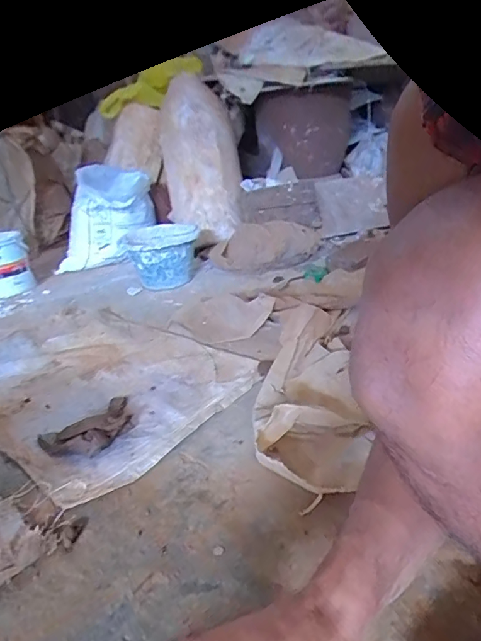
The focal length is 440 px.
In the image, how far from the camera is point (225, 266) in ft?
4.820

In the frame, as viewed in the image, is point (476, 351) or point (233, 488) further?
point (233, 488)

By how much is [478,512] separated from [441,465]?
49mm

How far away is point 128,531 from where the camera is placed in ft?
1.955

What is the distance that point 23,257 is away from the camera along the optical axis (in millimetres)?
1595

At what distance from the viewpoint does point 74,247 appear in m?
1.637

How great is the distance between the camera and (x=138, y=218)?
5.416ft

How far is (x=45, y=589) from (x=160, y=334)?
0.625 meters

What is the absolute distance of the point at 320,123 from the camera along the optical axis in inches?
69.20

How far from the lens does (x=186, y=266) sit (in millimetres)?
1368

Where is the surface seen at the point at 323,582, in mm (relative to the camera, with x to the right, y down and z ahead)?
(50, 157, 266)

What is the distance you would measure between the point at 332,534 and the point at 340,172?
159.6 cm

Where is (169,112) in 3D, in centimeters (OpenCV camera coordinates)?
(-25.2, -74.0, 157.5)

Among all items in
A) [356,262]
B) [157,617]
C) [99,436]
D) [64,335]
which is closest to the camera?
[157,617]

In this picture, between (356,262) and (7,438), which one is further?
(356,262)

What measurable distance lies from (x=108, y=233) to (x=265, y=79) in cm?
81.0

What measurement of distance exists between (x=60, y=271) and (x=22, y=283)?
164mm

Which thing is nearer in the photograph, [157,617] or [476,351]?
[476,351]

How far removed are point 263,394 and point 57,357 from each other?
506 mm

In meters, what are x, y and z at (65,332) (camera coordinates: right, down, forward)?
(-0.451, 0.030, 1.142)

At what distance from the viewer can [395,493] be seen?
0.309 meters

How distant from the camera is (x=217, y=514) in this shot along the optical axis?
24.01 inches

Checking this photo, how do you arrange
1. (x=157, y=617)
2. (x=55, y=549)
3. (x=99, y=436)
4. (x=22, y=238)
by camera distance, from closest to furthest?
(x=157, y=617), (x=55, y=549), (x=99, y=436), (x=22, y=238)
